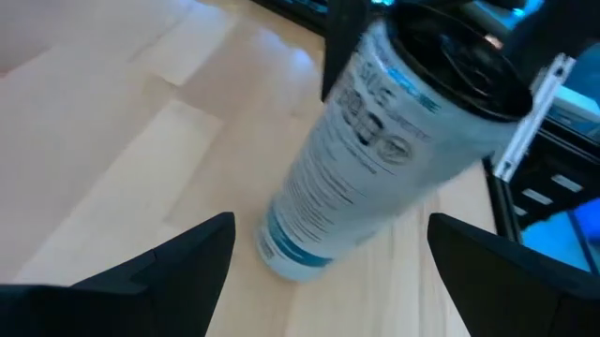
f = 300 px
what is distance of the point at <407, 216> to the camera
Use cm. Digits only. 26.8
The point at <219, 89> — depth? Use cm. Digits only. 26.9
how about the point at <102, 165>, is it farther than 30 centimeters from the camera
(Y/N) N
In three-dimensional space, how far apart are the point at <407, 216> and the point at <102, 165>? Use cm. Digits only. 23.7
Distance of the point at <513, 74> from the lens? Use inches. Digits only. 4.0
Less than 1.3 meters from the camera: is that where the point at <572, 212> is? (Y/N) N
